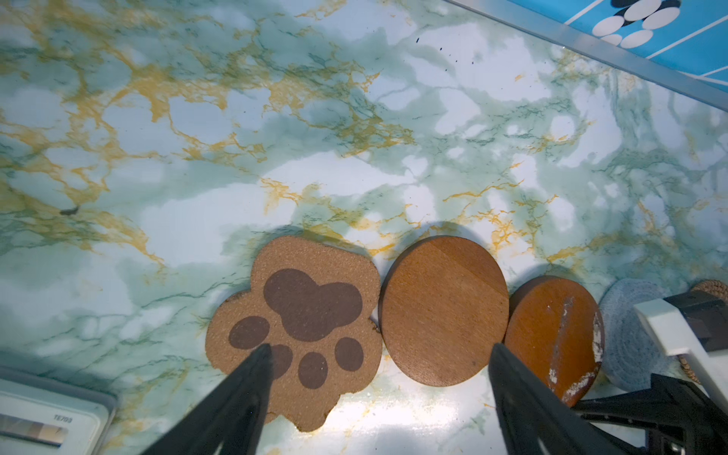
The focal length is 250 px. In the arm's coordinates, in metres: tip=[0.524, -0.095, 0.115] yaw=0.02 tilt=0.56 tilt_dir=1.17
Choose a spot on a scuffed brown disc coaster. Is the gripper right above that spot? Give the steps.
Scuffed brown disc coaster: at (443, 307)
Where the gripper would land: (344, 292)
Error right in the image ≈ 0.077 m
Error up in the image ≈ -0.015 m
Image right, in the arm's axes = (cos(yaw), sin(yaw)) = (cos(0.02), sin(0.02)) = (1.000, 0.020)
Image up, in the arm's axes = (-sin(yaw), cos(yaw)) = (-0.020, 1.000)
Move = error right · image right + error up · image up = 0.077 · (1.000, 0.020) + (-0.015) · (-0.020, 1.000) = (0.077, -0.013) m
New position = tip + move = (0.524, -0.095) + (0.077, -0.013) = (0.601, -0.108) m
Length of the move = √(0.077² + (-0.013)²) = 0.078 m
Lined up (within 0.02 m)? 0.078 ≥ 0.02, so no
